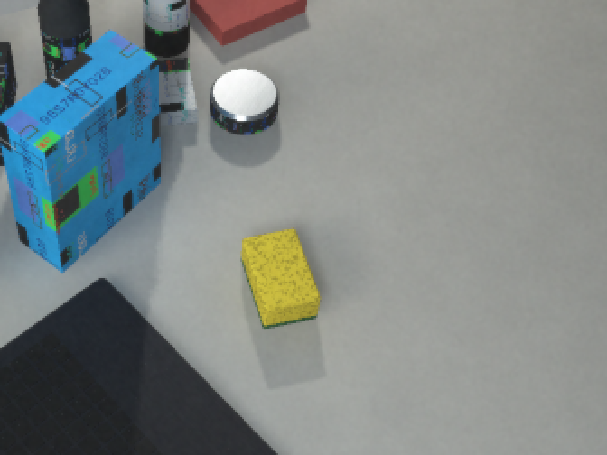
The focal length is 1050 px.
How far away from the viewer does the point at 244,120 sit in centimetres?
125.5

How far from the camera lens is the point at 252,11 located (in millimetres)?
1373

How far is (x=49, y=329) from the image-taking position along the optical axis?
1089mm

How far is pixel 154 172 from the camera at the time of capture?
119.8cm

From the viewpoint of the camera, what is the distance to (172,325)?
112.0 cm

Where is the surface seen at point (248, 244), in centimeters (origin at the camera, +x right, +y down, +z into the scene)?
(-6.0, 1.8, 114.1)

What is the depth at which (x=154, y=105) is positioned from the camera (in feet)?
3.639

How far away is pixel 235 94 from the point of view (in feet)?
4.177

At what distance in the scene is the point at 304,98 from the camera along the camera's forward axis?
4.354 feet

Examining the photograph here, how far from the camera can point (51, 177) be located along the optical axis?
3.319 ft
